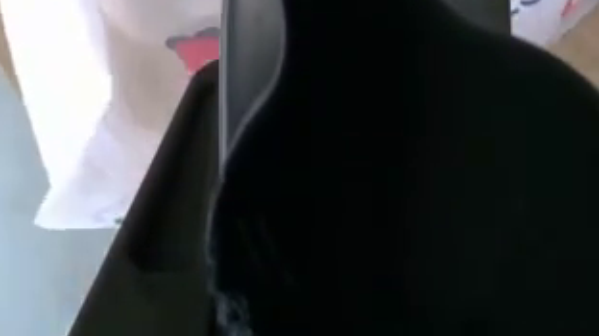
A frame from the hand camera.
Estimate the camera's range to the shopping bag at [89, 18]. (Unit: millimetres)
About 219 millimetres.
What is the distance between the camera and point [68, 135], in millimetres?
About 238 millimetres.
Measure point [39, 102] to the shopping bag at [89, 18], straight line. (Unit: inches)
About 1.4 inches.
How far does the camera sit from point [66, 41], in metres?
About 0.216 metres.
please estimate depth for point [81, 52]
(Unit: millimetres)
About 223 millimetres.
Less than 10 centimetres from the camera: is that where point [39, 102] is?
No.
